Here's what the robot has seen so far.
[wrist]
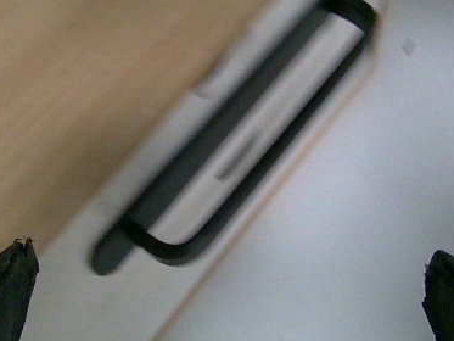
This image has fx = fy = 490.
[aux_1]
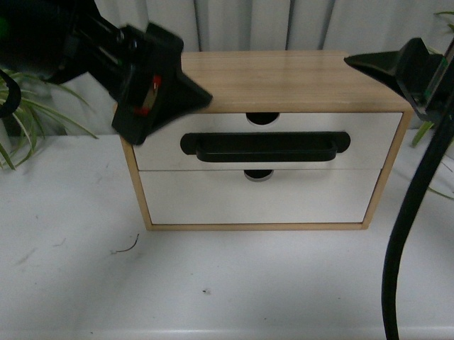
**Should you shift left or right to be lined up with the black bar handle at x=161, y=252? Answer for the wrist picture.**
Left.

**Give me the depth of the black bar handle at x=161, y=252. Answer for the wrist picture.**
~20.0 centimeters.

